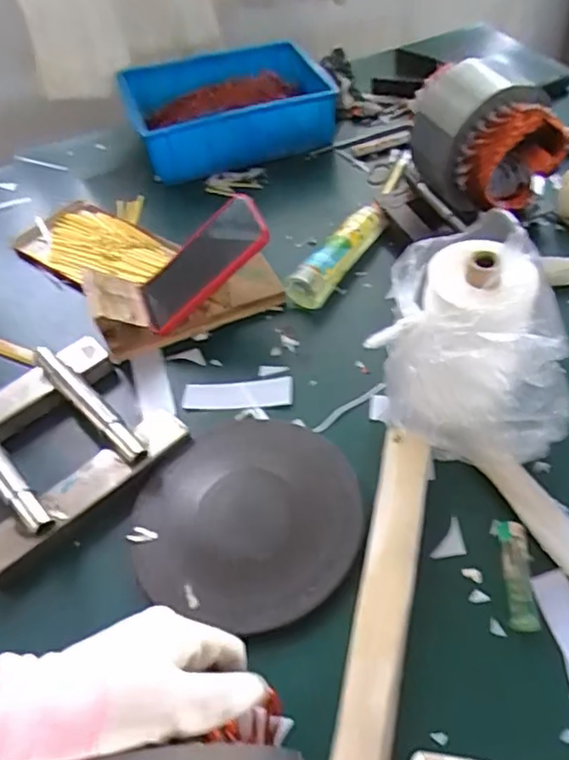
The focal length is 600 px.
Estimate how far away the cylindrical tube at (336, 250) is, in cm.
73.2
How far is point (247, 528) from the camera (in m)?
0.514
